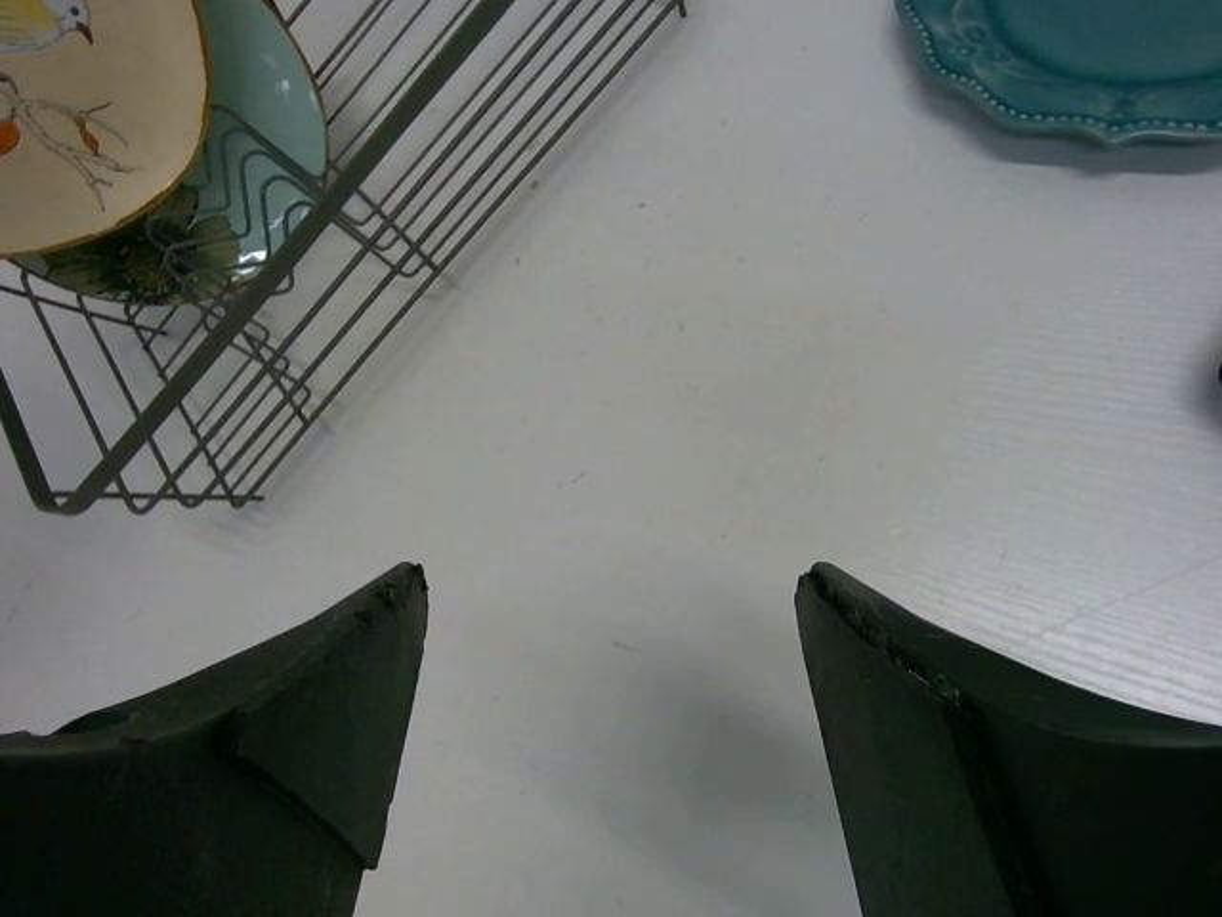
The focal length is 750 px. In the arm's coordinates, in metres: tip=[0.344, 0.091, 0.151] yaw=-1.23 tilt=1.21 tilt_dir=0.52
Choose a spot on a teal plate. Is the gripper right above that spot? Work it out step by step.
Teal plate: pixel (1089, 58)
Going straight down, the gripper lands at: (792, 647)
Offset right in the image ≈ 0.140 m
Offset up in the image ≈ 0.220 m
Image right, in the arm's axes = (cos(yaw), sin(yaw)) = (cos(-1.23), sin(-1.23)) = (0.334, -0.942)
Image up, in the arm's axes = (-sin(yaw), cos(yaw)) = (0.942, 0.334)
Move = offset right × image right + offset up × image up = 0.140 × (0.334, -0.942) + 0.220 × (0.942, 0.334) = (0.254, -0.058) m
Goal = tip + move = (0.344, 0.091) + (0.254, -0.058) = (0.598, 0.033) m
Length of the move = √(0.254² + (-0.058)²) = 0.261 m
Lined up (within 0.02 m)? 0.261 ≥ 0.02, so no
